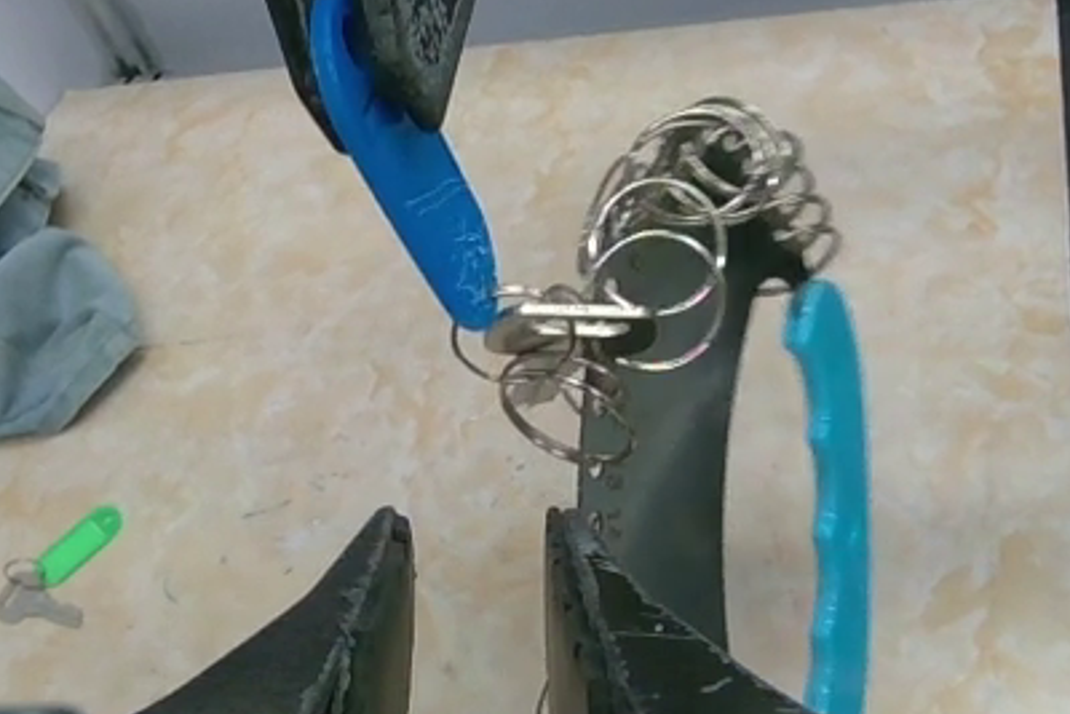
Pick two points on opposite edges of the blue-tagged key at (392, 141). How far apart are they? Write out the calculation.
Actual size ≈ 4.4 cm
Edge pixels: (313, 11), (494, 308)
Apparent size = √((494 - 313)² + (308 - 11)²) = 348 px
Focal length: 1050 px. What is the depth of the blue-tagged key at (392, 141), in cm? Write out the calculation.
Distance from the camera = focal length · actual size / apparent size = 1050 · 4.4 / 348 = 13.3 cm
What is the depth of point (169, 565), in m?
0.477
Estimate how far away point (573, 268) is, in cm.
52.6
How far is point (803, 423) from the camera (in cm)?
42.6
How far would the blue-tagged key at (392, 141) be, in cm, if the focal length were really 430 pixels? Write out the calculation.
Distance from the camera = focal length · actual size / apparent size = 430 · 4.4 / 348 = 5.4 cm
